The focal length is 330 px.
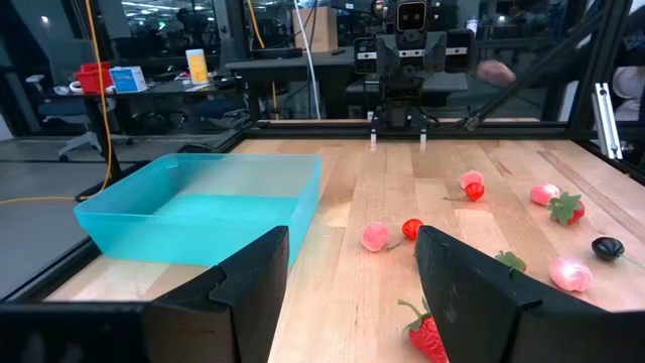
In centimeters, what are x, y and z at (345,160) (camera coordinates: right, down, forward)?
(3.8, -4.6, 63.0)

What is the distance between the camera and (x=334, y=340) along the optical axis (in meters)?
0.260

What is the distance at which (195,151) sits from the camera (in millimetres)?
641

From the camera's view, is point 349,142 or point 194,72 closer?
point 349,142

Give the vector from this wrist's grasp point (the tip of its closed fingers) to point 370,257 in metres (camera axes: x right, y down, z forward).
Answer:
(0.039, 0.061, 0.249)

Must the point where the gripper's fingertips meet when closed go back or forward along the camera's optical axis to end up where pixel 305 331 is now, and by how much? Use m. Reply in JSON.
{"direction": "forward", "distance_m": 0.160}

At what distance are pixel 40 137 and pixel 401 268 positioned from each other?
5075 mm

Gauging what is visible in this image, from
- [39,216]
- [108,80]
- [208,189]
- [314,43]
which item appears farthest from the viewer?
[39,216]

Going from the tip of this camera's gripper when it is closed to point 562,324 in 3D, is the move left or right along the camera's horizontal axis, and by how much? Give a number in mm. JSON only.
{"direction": "right", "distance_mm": 26}

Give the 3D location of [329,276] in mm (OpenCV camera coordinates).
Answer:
(4, 94, 333)

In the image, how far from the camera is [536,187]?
45.0cm

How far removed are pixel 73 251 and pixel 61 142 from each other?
4493 millimetres

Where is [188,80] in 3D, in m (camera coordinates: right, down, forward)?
(-0.941, -0.721, 2.238)

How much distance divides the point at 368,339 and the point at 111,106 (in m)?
3.887

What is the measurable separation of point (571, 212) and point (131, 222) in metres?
0.501

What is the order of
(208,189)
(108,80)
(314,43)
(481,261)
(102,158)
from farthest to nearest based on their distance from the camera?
(102,158) > (108,80) > (314,43) > (208,189) > (481,261)

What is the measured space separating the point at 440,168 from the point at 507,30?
3.245m

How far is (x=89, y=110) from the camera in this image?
2.461 m

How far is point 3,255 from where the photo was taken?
74.26 inches

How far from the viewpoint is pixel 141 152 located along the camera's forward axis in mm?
3259

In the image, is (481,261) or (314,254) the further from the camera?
(314,254)

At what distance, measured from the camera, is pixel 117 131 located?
141.71 inches

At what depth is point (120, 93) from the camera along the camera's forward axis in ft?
6.631

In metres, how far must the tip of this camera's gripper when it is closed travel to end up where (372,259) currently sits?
0.258

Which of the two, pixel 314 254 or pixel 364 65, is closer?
pixel 314 254

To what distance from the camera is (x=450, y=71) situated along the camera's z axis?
0.535 meters

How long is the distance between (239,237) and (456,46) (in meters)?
0.443
